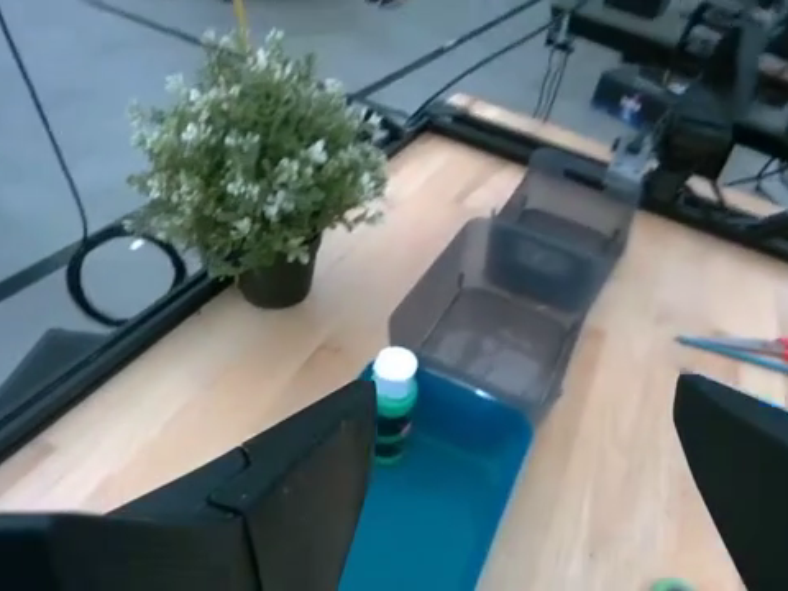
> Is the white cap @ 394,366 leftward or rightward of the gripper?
Left
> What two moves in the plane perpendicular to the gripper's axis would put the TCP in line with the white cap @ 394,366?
Left: 6.1 centimeters, down: 9.9 centimeters
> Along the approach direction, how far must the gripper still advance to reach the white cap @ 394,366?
Approximately 20.6 centimeters
